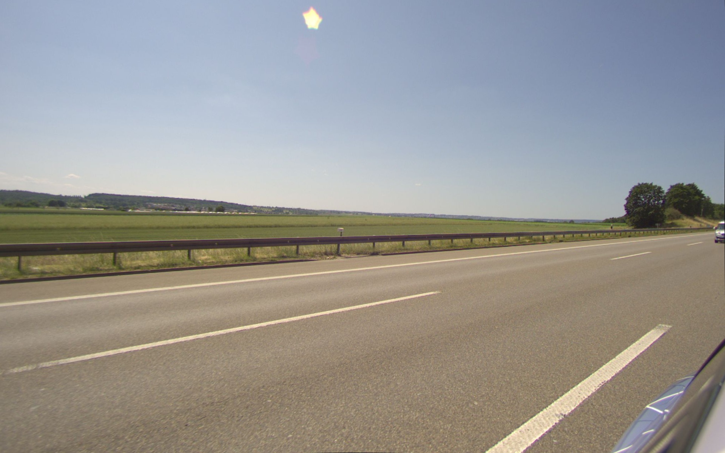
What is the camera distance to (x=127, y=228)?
189 ft

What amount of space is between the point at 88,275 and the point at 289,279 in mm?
5059

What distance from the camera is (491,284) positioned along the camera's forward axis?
29.7 ft

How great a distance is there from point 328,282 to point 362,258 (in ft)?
19.8

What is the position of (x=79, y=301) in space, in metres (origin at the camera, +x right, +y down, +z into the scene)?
(-5.08, 1.39, 6.85)

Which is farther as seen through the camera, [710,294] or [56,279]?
[56,279]

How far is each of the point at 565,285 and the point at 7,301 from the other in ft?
37.7

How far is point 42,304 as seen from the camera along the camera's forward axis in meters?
6.52

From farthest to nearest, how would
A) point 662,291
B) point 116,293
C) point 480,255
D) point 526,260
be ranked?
point 480,255
point 526,260
point 662,291
point 116,293

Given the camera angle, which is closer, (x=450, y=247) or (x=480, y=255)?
(x=480, y=255)

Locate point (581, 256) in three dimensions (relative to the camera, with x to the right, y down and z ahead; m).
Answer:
(10.18, 1.48, 17.05)

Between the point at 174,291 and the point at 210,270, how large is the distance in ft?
10.8

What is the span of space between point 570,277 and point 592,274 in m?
1.15

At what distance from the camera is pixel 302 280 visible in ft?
31.6

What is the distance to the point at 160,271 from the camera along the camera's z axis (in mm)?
10599

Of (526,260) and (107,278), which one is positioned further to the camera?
(526,260)

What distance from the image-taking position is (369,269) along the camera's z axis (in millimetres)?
11523

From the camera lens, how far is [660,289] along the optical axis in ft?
27.9

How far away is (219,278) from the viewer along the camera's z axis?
383 inches

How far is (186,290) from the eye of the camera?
26.5ft

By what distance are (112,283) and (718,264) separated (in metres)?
19.7

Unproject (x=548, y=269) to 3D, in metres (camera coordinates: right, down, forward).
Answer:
(6.12, 1.45, 12.02)

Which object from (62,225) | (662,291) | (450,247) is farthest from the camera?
(62,225)
